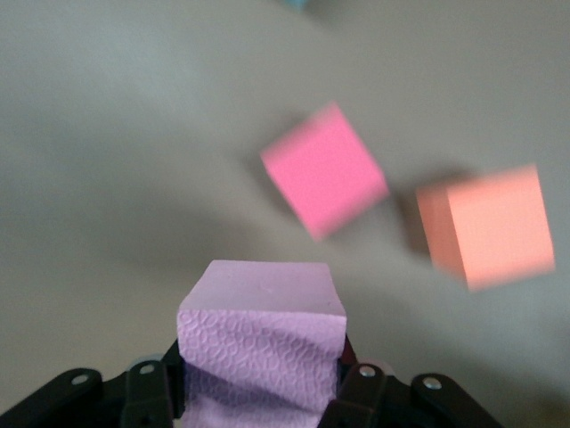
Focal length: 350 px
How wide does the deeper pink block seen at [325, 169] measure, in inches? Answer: 2.4 in
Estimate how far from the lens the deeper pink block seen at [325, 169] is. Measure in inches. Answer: 8.8 in
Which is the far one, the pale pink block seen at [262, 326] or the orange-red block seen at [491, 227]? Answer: The orange-red block
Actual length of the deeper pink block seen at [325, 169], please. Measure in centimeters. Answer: 8.8 cm
